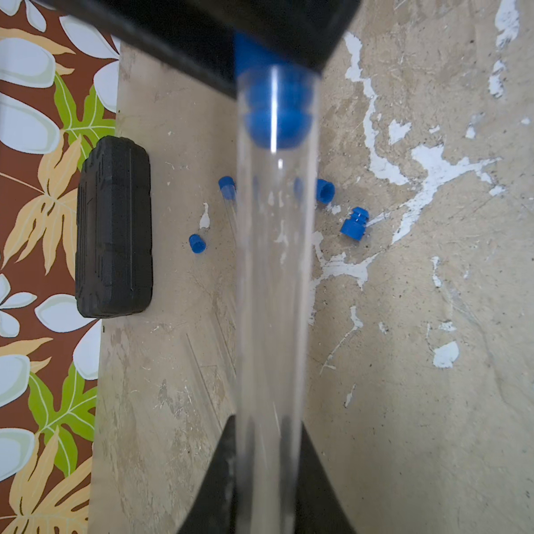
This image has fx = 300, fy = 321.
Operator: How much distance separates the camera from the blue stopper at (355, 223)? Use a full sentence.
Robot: Measured from the camera, the blue stopper at (355, 223) is 8.4 in away.
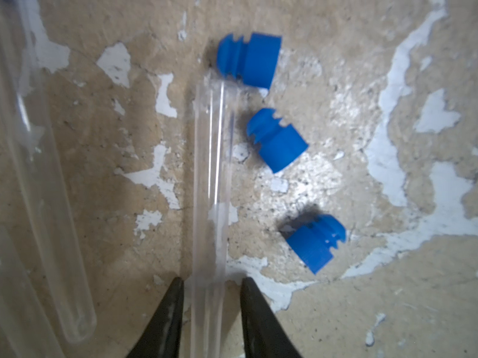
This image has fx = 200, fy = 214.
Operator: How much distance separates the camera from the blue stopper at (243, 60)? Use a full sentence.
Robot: Measured from the camera, the blue stopper at (243, 60) is 2.8 in away.
